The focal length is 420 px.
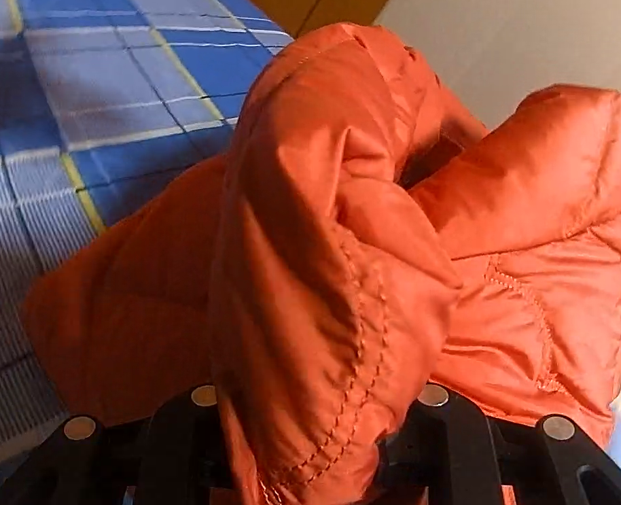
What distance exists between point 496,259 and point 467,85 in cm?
145.5

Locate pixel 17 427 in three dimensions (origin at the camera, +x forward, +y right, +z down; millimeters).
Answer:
(150, -137, 86)

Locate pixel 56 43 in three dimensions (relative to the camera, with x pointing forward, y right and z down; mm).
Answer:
(308, -242, -190)

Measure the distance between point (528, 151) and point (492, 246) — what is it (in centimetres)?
4.5

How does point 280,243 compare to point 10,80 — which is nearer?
point 280,243

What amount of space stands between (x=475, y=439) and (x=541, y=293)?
0.252 feet

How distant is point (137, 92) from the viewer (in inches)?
13.00

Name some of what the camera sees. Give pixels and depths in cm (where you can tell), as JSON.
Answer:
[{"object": "jacket", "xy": [353, 236]}, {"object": "bed", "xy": [13, 86], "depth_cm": 25.5}]

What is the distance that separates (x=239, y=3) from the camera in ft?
1.87

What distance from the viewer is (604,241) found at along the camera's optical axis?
0.15m

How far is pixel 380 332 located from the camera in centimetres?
6.9

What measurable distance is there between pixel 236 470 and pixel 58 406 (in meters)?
0.15

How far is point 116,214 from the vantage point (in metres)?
0.25

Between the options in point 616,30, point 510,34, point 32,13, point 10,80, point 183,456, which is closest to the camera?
point 183,456

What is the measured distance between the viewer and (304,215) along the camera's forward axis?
0.239 feet

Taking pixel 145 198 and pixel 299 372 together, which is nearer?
pixel 299 372

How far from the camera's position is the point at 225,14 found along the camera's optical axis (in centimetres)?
51.7

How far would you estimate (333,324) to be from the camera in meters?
0.07
